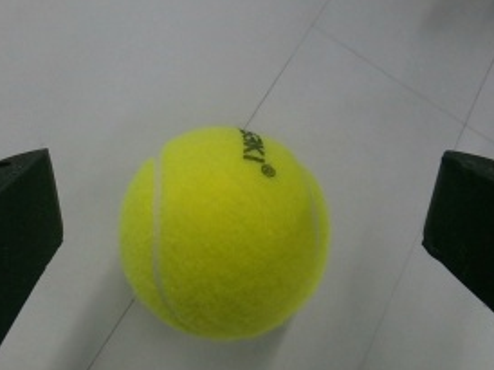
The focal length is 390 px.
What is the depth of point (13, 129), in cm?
15.7
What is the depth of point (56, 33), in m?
0.171
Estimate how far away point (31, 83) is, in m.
0.163
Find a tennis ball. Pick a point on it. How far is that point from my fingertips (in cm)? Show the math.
Where the fingertips would meet: at (235, 183), depth ≈ 10.8 cm
Tennis ball: at (224, 231), depth ≈ 9.5 cm
Ahead = object depth - fingertip depth = 9.5 - 10.8 = -1.3 cm
Right of the fingertips ≈ -0.3 cm
Down from the fingertips ≈ 1.2 cm
Straight-line distance = √(ahead² + right² + down²) = √((-1.3)² + (-0.3)² + 1.2²) = 1.8 cm
